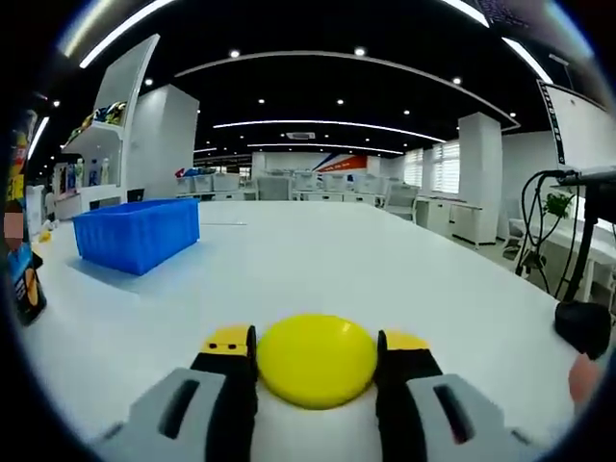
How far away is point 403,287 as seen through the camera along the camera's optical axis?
19.4 centimetres

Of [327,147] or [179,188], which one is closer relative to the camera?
[179,188]

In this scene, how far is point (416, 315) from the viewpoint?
0.477 ft

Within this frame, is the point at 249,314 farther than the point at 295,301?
No

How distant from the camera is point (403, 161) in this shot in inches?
227.61

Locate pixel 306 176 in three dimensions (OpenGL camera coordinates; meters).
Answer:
(-0.142, 0.659, -2.362)

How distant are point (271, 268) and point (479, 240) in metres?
4.17

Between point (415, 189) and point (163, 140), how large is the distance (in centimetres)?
368.6

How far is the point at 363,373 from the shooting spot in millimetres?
73

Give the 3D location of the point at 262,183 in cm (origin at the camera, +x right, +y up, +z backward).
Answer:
(-67.5, 58.3, -233.2)

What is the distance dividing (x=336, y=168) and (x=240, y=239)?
5828 mm

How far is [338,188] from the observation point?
2.44 m

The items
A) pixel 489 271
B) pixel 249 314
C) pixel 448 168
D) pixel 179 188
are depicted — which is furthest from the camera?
pixel 448 168

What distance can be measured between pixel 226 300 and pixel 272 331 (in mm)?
87

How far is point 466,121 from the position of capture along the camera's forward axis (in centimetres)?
294.0

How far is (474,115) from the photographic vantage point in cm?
266.0

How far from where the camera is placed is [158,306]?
0.418 feet
